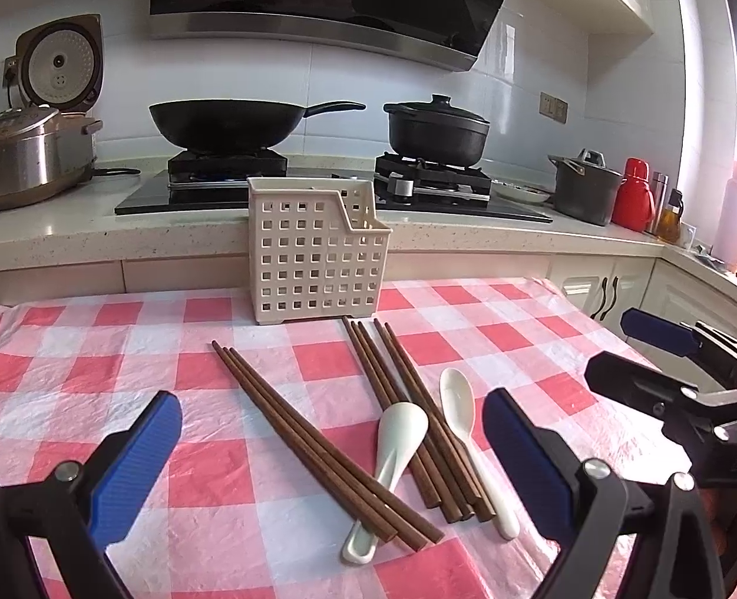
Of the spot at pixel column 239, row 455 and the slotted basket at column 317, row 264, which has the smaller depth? Pretty sure it's the spot at pixel column 239, row 455.
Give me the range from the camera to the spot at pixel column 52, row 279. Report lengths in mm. Estimated at 339 millimetres.
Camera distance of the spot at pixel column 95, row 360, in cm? 27.3 centimetres or so.
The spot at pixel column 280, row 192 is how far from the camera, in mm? The depth is 315 millimetres.
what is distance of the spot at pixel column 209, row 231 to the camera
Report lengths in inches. 15.1 inches or so.
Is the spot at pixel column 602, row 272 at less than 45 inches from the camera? Yes
